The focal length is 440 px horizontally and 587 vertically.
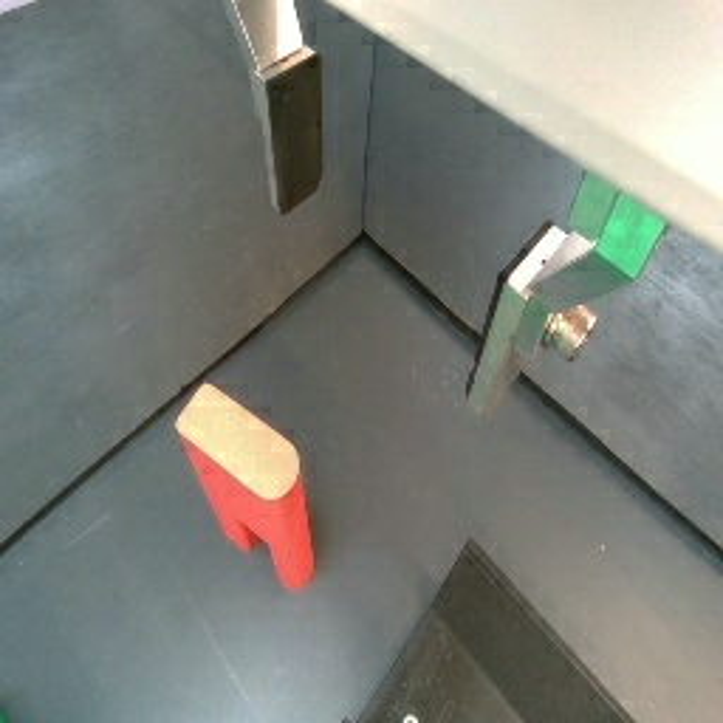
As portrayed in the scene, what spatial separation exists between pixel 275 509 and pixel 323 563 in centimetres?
9.5

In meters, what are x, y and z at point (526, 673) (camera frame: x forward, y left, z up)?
(0.233, -0.092, -0.123)

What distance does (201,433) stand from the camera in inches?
8.14

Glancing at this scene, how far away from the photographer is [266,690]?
9.74 inches

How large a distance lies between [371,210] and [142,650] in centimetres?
30.5

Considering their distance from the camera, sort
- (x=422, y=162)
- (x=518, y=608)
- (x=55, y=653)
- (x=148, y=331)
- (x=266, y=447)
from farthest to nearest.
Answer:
(x=422, y=162)
(x=148, y=331)
(x=55, y=653)
(x=518, y=608)
(x=266, y=447)

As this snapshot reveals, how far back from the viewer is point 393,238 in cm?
39.0

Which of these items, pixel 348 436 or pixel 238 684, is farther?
pixel 348 436

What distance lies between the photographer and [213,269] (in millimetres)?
339

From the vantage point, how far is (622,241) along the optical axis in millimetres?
85

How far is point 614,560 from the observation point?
0.281 meters

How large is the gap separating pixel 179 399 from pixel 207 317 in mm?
51

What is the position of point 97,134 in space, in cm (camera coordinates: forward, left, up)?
(29.4, 17.2, 11.6)

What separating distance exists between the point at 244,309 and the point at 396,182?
5.85 inches

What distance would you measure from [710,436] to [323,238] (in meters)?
0.298

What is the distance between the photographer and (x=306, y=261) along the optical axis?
379 millimetres

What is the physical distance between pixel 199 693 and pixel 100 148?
26.7 centimetres

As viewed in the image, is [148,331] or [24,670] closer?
[24,670]

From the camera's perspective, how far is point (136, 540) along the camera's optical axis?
11.26 inches

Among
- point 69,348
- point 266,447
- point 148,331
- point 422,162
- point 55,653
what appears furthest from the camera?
point 422,162

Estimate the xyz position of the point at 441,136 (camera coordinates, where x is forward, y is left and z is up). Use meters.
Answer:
(0.325, -0.066, 0.126)

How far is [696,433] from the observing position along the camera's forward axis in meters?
0.281

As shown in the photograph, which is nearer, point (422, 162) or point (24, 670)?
point (24, 670)
